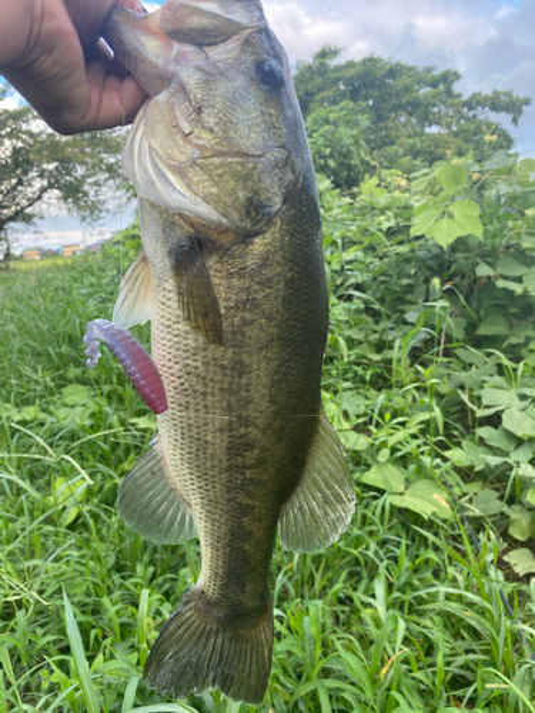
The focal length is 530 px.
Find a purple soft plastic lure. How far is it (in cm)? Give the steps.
Location: (127, 361)
Edge pixels: (92, 322), (167, 408)
Span in the image = √((167 - 92)² + (408 - 322)²) = 114 px
True span ≈ 6.2 cm
Distance from the camera = focal length · true span / span in the image = 530 · 6.2 / 114 = 28.8 cm
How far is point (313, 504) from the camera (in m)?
0.373
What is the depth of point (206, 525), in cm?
36.6
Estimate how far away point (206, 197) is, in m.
0.321
